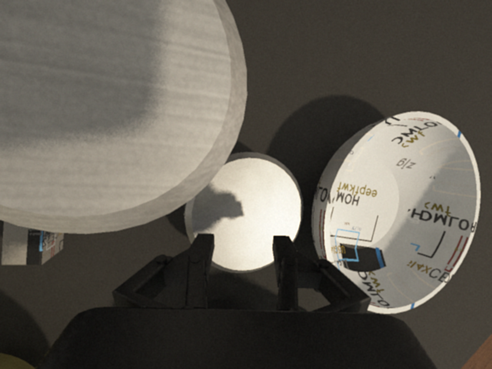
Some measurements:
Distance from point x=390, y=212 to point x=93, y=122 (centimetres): 25.6
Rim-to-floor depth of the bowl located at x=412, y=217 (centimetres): 4.6
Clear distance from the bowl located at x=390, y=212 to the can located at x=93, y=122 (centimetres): 8.7
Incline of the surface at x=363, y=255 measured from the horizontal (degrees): 33
